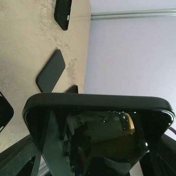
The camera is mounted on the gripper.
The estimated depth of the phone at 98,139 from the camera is 0.082 m.
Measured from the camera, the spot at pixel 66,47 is 0.511 m away.
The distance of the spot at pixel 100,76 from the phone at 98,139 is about 0.738 m.
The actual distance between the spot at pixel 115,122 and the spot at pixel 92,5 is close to 0.849 m.
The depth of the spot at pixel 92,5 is 0.779 m.
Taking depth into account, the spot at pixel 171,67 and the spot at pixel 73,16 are 0.545 m apart.
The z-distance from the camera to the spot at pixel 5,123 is 0.268 m.
